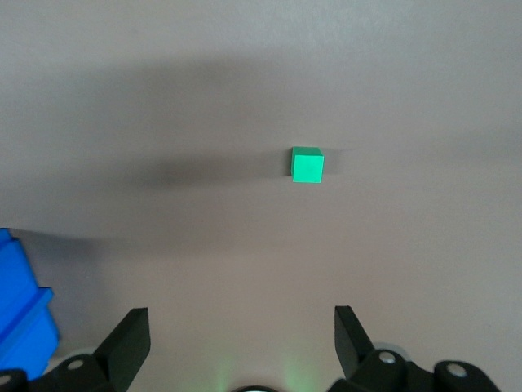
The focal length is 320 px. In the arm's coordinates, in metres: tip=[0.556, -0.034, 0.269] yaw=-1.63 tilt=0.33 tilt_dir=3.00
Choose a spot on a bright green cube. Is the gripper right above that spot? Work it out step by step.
Bright green cube: at (307, 158)
Where the gripper would land: (257, 152)
Gap right in the picture ≈ 0.060 m
Gap up in the picture ≈ 0.002 m
Picture right, in the arm's axes = (cos(yaw), sin(yaw)) = (cos(-1.63), sin(-1.63)) = (-0.059, -0.998)
Picture up, in the arm's axes = (-sin(yaw), cos(yaw)) = (0.998, -0.059)
Move = gap right · picture right + gap up · picture up = 0.060 · (-0.059, -0.998) + 0.002 · (0.998, -0.059) = (-0.002, -0.060) m
New position = tip + move = (0.556, -0.034) + (-0.002, -0.060) = (0.554, -0.094) m
Length of the move = √((-0.002)² + (-0.060)²) = 0.060 m
Lined up (within 0.02 m)? 0.060 ≥ 0.02, so no
